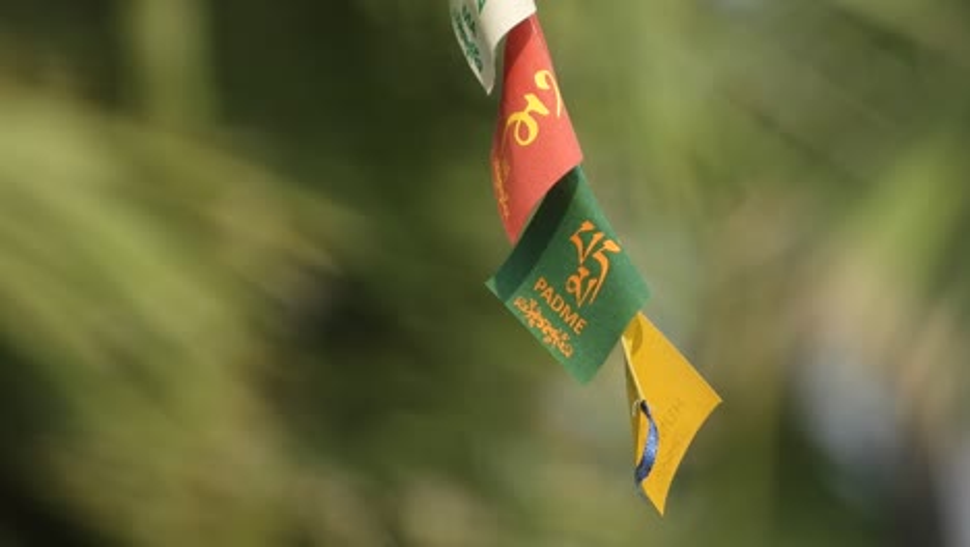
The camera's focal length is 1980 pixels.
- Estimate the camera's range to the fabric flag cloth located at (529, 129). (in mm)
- about 700 mm
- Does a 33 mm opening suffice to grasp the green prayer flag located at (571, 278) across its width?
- no
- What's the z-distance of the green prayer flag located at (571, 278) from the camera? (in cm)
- about 71.1 cm
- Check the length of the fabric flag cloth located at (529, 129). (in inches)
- about 3.1 in
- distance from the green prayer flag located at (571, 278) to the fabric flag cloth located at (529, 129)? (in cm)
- about 5.6 cm
